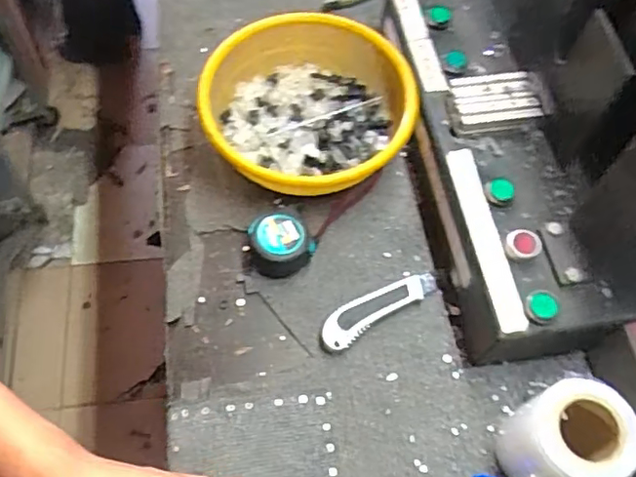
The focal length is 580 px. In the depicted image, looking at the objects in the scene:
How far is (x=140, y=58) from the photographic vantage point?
1.961m

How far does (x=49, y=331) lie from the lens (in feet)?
4.986

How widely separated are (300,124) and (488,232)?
245mm

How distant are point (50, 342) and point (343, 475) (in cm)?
125.1

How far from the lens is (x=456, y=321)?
0.593 meters

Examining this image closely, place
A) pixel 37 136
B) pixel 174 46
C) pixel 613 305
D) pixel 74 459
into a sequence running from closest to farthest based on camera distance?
pixel 74 459 → pixel 613 305 → pixel 174 46 → pixel 37 136

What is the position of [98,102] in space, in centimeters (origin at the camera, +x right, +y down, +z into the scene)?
(-76.2, -46.8, 199.2)

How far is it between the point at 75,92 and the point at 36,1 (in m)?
0.294

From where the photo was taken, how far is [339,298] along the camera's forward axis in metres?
0.601

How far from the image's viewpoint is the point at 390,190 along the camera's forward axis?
2.172 ft

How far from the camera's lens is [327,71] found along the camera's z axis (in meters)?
0.701

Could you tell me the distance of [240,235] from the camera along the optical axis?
62.7cm

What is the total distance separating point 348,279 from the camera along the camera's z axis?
24.03 inches

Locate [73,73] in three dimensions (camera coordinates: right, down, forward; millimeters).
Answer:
(-813, -547, 1915)

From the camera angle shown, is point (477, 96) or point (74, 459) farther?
point (477, 96)

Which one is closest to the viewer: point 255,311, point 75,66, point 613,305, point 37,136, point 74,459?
point 74,459

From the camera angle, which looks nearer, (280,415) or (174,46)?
(280,415)

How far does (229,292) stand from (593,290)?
0.342 m

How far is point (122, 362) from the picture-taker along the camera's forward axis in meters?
1.523

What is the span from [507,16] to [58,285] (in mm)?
1333

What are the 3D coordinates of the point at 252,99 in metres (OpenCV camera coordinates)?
(-0.078, -0.163, 0.686)

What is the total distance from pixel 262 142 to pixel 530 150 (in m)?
0.280
